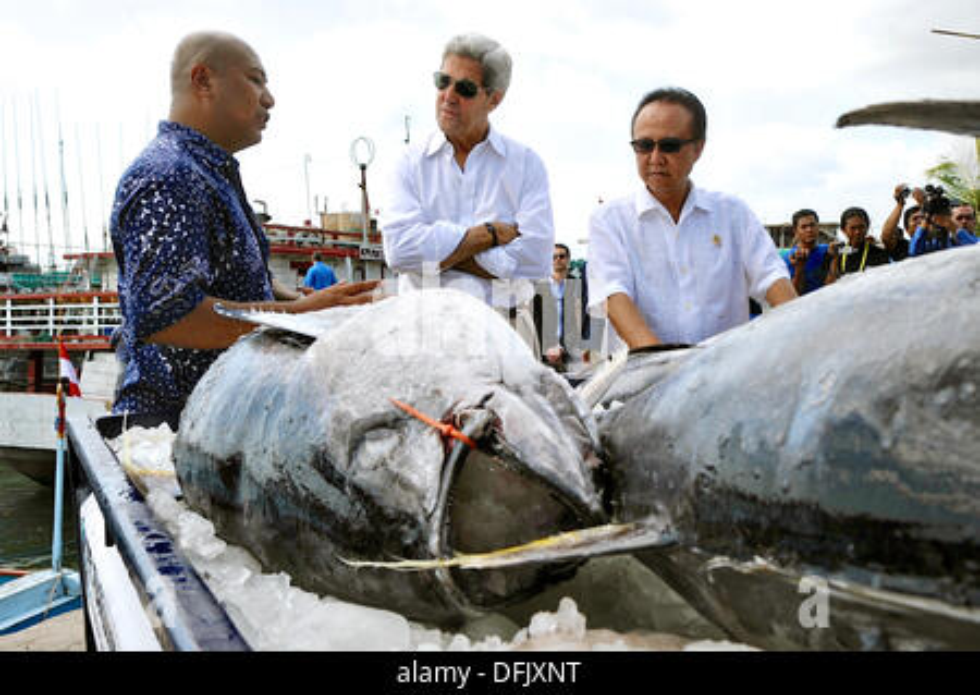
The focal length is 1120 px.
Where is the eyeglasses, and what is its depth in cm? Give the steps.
Pixel: (658, 144)
Edges: (632, 144), (695, 140)
Span in the image = √((695 − 632)² + (144 − 140)²) = 63 px
Physical span ≈ 14.7 cm
Depth = focal length × physical span / span in the image = 1120 × 14.7 / 63 = 261.3 cm
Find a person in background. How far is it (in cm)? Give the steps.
Pixel: (194, 232)
Edges: (168, 415), (225, 35)
Span in the image = √((225 − 168)² + (415 − 35)²) = 384 px
Physical span ≈ 80.9 cm
Depth = focal length × physical span / span in the image = 1120 × 80.9 / 384 = 236.0 cm
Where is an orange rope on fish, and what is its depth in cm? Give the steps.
Pixel: (436, 425)
Edges: (390, 399), (475, 445)
Span in the image = √((475 − 390)² + (445 − 399)²) = 97 px
Physical span ≈ 11.9 cm
Depth = focal length × physical span / span in the image = 1120 × 11.9 / 97 = 137.4 cm
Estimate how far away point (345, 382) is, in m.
1.527
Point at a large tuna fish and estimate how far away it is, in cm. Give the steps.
Pixel: (388, 465)
Edges: (179, 434), (593, 473)
Span in the image = √((593 − 179)² + (473 − 434)²) = 416 px
Physical span ≈ 54.5 cm
Depth = focal length × physical span / span in the image = 1120 × 54.5 / 416 = 146.7 cm
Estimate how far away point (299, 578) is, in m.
1.525
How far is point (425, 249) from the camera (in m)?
2.555
